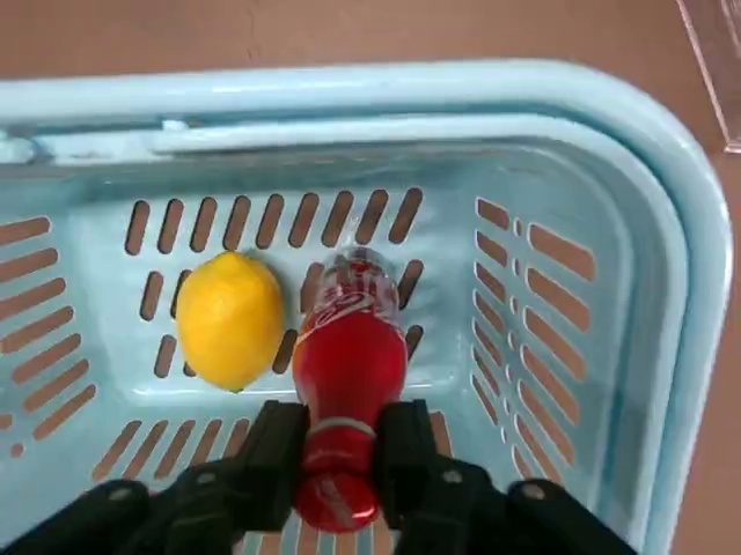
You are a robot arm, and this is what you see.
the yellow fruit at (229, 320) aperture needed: 2.4 in.
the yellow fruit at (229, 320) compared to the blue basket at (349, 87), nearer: The blue basket.
